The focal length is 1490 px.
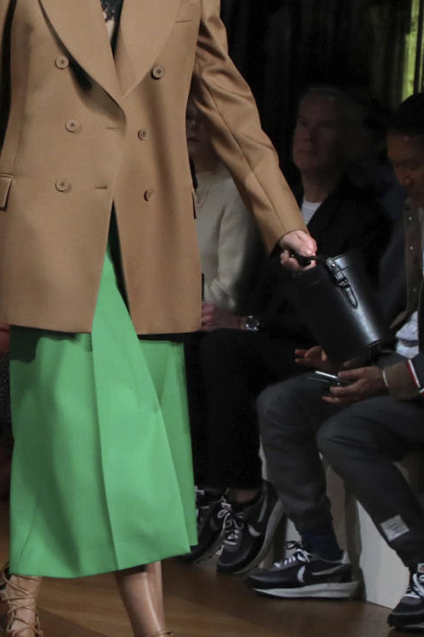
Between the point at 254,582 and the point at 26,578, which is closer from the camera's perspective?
the point at 26,578

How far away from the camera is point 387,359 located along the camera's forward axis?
376 centimetres

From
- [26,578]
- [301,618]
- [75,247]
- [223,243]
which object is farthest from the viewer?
[223,243]

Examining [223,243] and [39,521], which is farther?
[223,243]

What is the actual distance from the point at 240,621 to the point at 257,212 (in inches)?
46.1

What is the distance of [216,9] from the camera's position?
8.34ft

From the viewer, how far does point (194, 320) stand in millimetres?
2508

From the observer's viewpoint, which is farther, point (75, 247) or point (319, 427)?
point (319, 427)

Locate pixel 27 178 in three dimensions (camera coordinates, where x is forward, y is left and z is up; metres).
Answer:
(2.39, 0.30, 0.22)

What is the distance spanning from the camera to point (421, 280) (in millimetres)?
3670

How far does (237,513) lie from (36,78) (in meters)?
1.84

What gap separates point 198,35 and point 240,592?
1600mm

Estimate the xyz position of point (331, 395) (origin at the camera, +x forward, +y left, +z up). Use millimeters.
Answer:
(3650, -288, -186)

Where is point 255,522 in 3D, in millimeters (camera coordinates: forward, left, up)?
(3914, -110, -526)

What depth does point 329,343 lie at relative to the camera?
2.97 metres

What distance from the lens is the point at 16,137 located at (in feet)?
7.91

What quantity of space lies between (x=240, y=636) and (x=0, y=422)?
4.89 ft

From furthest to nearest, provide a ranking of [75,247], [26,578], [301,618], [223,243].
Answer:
[223,243] > [301,618] > [26,578] > [75,247]

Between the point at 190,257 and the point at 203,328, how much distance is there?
1.67 metres

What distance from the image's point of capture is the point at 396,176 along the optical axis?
13.0 ft

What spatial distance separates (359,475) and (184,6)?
143 cm

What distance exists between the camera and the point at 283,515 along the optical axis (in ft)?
12.9

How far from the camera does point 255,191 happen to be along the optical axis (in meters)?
2.50
